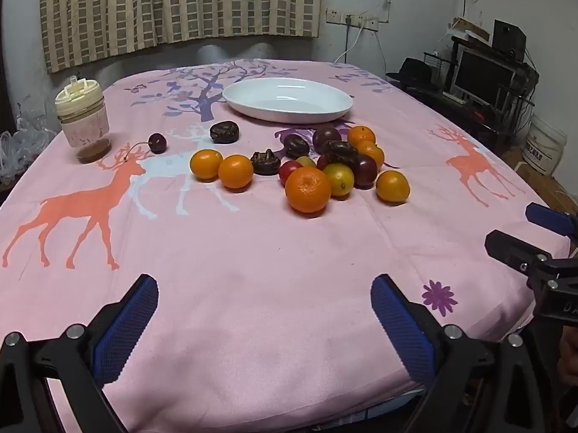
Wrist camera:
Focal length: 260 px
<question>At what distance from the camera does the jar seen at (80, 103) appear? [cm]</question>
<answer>28.5 centimeters.</answer>
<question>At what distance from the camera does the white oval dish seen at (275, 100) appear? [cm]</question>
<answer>52.7 centimeters.</answer>
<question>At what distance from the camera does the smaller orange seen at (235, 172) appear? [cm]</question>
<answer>27.5 centimeters.</answer>
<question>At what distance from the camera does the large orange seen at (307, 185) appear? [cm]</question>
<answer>24.3 centimeters.</answer>
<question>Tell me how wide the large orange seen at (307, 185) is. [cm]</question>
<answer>4.4 centimeters.</answer>
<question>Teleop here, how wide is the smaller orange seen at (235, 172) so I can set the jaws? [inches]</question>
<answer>1.5 inches.</answer>
